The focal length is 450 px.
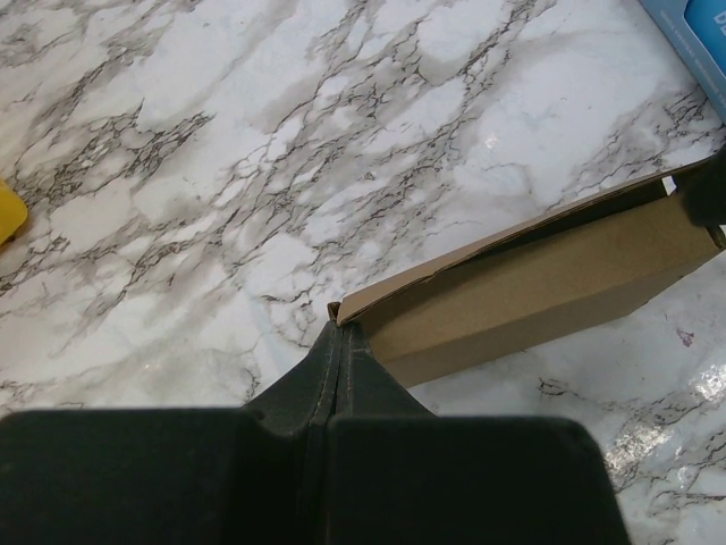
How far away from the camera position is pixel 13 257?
0.283m

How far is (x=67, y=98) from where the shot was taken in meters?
0.318

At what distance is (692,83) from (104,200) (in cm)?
36.2

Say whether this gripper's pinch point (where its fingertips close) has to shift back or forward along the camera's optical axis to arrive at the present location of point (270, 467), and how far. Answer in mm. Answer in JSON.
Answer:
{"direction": "back", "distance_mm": 104}

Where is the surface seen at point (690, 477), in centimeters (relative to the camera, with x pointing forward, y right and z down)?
(19.5, 14.4, 8.9)

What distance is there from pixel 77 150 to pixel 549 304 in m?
0.317

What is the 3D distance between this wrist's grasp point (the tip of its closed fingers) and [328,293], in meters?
0.098

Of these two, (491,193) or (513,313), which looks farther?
(491,193)

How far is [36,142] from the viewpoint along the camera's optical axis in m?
0.309

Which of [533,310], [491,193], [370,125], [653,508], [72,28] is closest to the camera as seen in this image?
[533,310]

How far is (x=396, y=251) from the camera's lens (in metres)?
0.246

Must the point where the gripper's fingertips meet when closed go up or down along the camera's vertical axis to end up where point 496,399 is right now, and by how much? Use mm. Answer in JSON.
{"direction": "down", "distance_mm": 40}

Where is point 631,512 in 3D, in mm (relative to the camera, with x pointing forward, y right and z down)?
(195, 118, 104)

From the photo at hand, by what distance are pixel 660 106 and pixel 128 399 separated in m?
0.341

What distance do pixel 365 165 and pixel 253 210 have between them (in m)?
0.073

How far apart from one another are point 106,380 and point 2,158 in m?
0.189

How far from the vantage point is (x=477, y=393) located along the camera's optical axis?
219 millimetres

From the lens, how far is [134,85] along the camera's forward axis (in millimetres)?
312

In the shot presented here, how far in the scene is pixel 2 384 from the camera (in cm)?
25.7

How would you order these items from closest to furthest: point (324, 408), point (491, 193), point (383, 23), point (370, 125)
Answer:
point (324, 408)
point (491, 193)
point (370, 125)
point (383, 23)

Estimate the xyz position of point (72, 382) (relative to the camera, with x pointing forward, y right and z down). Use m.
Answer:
(0.252, -0.168, 0.060)

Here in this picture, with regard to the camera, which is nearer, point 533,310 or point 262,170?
point 533,310

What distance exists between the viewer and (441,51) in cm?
28.2

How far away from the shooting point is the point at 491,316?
0.481 ft

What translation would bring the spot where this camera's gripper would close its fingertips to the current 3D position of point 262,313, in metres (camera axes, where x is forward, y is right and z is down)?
(0.098, -0.051, 0.001)

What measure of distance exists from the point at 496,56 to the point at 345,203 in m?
0.134
